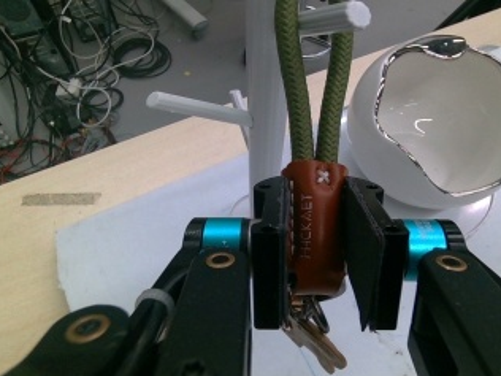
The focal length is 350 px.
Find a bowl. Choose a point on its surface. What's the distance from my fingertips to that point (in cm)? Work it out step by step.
Where the fingertips would meet: pixel (311, 213), depth ≈ 11.4 cm
Bowl: pixel (441, 116), depth ≈ 30.8 cm
Ahead = object depth - fingertip depth = 30.8 - 11.4 = 19.4 cm
Right of the fingertips ≈ 13.3 cm
Down from the fingertips ≈ -7.4 cm
Total distance = sqrt(ahead^2 + right^2 + down^2) = sqrt(19.4^2 + 13.3^2 + (-7.4)^2) = 24.7 cm
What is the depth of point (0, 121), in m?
1.02
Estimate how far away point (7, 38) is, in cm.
107.8
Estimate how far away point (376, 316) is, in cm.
8.1
